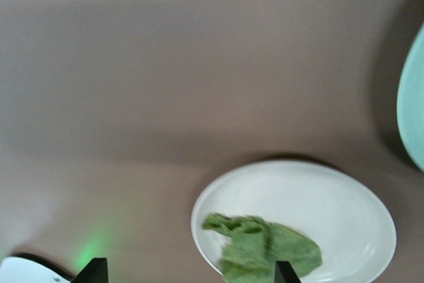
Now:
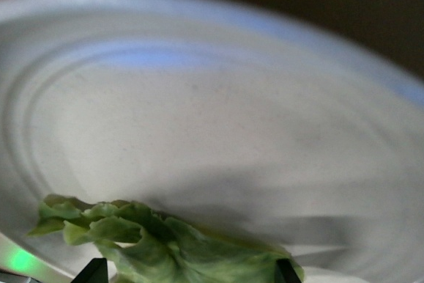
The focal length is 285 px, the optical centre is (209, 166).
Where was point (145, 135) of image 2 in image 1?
[287, 191]
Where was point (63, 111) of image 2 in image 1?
[262, 179]
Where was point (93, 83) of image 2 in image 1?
[282, 174]
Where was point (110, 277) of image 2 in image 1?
[218, 260]
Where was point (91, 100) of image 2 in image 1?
[276, 178]
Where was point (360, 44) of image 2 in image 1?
[358, 179]
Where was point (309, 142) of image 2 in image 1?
[341, 201]
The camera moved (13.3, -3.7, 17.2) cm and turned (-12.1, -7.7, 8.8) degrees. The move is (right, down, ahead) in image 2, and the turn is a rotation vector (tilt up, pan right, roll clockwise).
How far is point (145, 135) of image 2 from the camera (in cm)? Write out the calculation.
Same point in image 1: (287, 191)
Lens distortion: small
Without the rotation = (287, 191) rotated by (12.1, 7.7, -8.8) degrees = (329, 114)
Shift in x = 329 - 145 = 184 px
Pixels from centre = 329 - 209 = 120 px
Depth = (focal length * move right - pixels from centre * move ahead) / shift = (285 * 13.3 - 120 * 17.2) / 184 = (3790.5 - 2064) / 184 = 1726.5 / 184 = 9.4 cm
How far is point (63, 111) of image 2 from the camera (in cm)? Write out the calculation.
Same point in image 1: (262, 179)
Lens distortion: small
Without the rotation = (262, 179) rotated by (12.1, 7.7, -8.8) degrees = (301, 106)
Shift in x = 301 - 63 = 238 px
Pixels from centre = 301 - 209 = 92 px
Depth = (focal length * move right - pixels from centre * move ahead) / shift = (285 * 13.3 - 92 * 17.2) / 238 = (3790.5 - 1582.4) / 238 = 2208.1 / 238 = 9.3 cm
